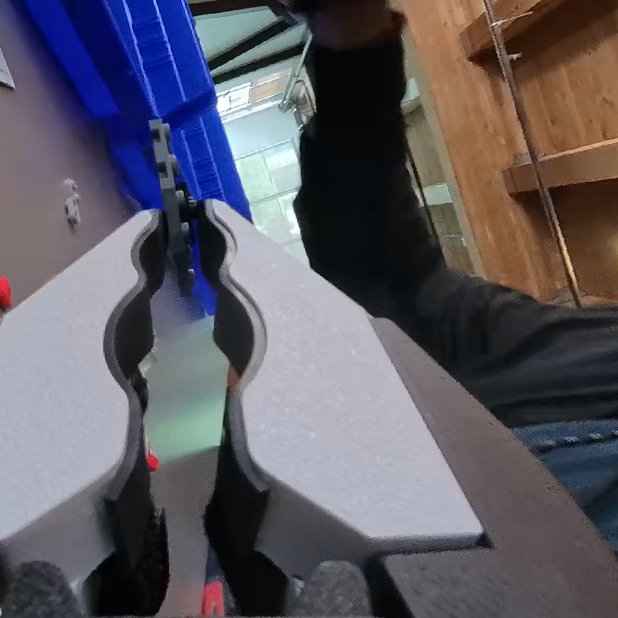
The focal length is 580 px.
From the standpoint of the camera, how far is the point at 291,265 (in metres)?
0.110

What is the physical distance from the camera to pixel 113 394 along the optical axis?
78 mm

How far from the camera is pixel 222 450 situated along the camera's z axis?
0.546 m

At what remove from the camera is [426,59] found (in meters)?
5.136

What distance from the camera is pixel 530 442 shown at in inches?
16.48

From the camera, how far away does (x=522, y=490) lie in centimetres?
7.8

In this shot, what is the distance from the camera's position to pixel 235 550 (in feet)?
1.261
